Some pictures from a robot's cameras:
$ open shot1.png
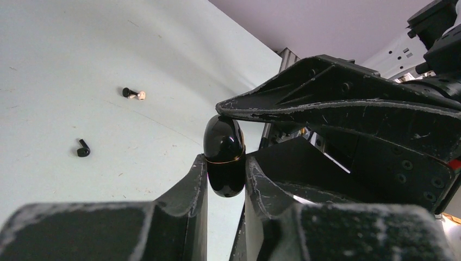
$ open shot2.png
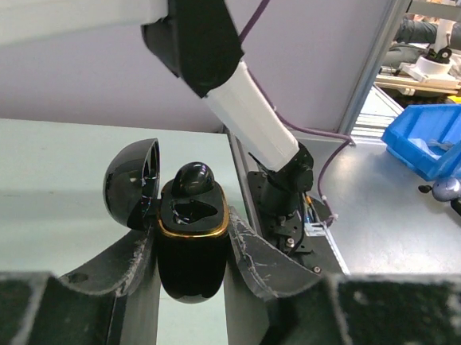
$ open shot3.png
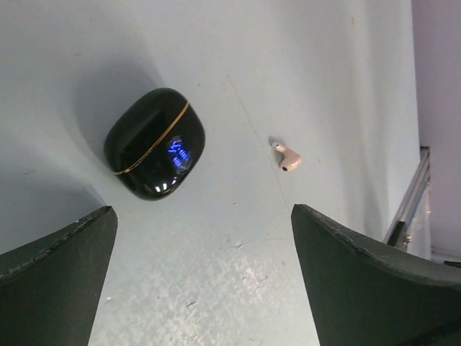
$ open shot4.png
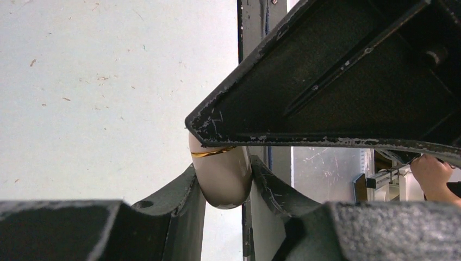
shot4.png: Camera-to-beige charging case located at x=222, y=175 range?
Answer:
About 97 mm.
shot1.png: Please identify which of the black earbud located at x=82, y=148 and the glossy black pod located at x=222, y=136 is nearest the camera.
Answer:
The glossy black pod.
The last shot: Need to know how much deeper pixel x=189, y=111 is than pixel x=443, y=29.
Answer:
About 237 mm.
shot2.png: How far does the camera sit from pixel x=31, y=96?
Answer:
About 725 mm.
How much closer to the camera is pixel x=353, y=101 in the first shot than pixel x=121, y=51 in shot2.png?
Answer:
585 mm.
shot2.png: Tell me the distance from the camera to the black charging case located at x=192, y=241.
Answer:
About 104 mm.
